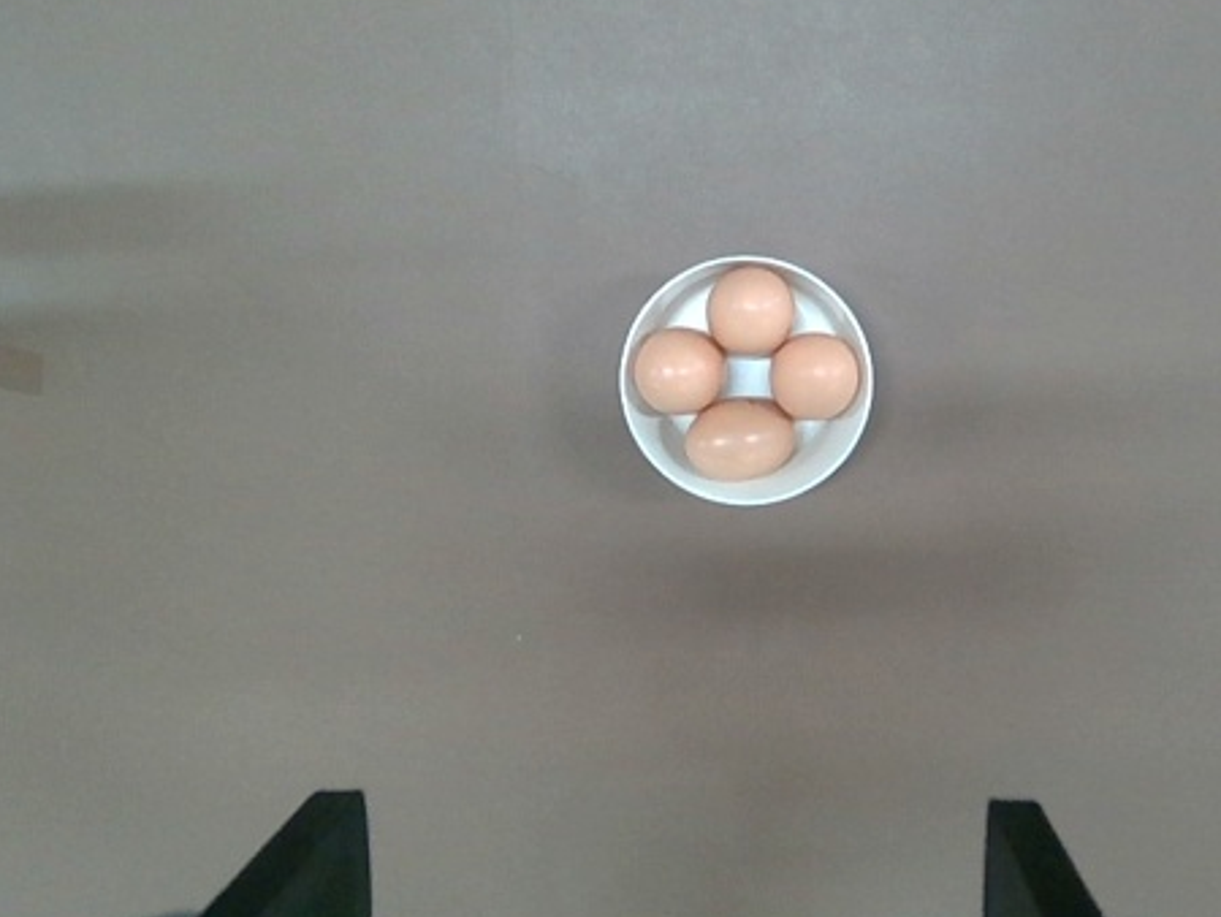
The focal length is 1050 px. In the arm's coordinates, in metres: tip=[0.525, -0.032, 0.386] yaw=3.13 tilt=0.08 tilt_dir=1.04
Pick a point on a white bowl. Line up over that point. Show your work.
White bowl: pixel (679, 305)
Spot straight below the gripper: (755, 426)
Error right in the picture ~ -0.038 m
Error up in the picture ~ 0.057 m
Picture right, in the arm's axes = (cos(yaw), sin(yaw)) = (cos(3.13), sin(3.13)) = (-1.000, 0.012)
Picture up, in the arm's axes = (-sin(yaw), cos(yaw)) = (-0.012, -1.000)
Move = error right * picture right + error up * picture up = -0.038 * (-1.000, 0.012) + 0.057 * (-0.012, -1.000) = (0.037, -0.057) m
Target = tip + move = (0.525, -0.032) + (0.037, -0.057) = (0.562, -0.089) m
Distance to move = sqrt(0.037**2 + (-0.057)**2) = 0.068 m
Already lined up (within 0.02 m)? 0.068 >= 0.02, so no
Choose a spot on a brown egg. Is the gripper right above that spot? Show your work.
Brown egg: pixel (739, 440)
Spot straight below the gripper: (755, 426)
Error right in the picture ~ -0.008 m
Error up in the picture ~ -0.007 m
Picture right, in the arm's axes = (cos(yaw), sin(yaw)) = (cos(3.13), sin(3.13)) = (-1.000, 0.012)
Picture up, in the arm's axes = (-sin(yaw), cos(yaw)) = (-0.012, -1.000)
Move = error right * picture right + error up * picture up = -0.008 * (-1.000, 0.012) + (-0.007) * (-0.012, -1.000) = (0.008, 0.007) m
Target = tip + move = (0.525, -0.032) + (0.008, 0.007) = (0.533, -0.025) m
Distance to move = sqrt(0.008**2 + 0.007**2) = 0.011 m
Lined up (within 0.02 m)? 0.011 < 0.02, so yes
